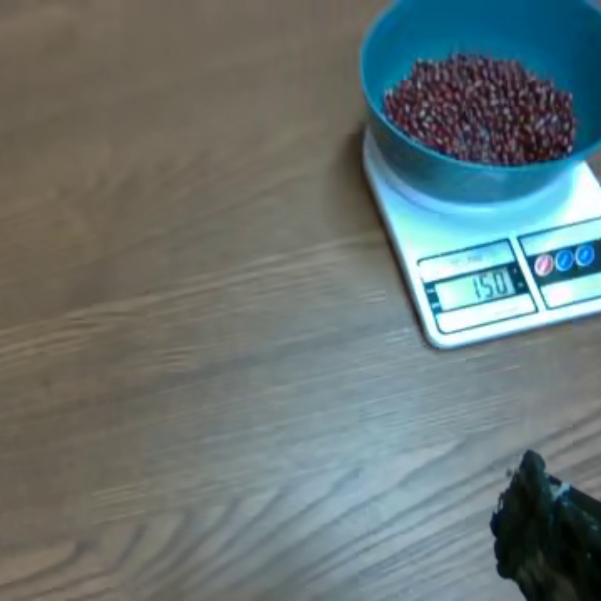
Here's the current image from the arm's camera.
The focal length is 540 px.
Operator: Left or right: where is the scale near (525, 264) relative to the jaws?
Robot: right
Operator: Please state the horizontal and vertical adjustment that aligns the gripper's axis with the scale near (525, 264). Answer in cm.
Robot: right: 18.5; down: 6.7
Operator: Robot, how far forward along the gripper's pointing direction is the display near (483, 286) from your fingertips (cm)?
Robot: 26.4
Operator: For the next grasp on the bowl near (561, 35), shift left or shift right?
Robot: right
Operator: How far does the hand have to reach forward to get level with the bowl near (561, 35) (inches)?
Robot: 13.6
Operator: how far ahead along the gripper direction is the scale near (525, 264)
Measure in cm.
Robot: 27.2
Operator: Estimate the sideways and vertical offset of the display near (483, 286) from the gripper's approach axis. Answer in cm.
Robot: right: 15.6; down: 8.0
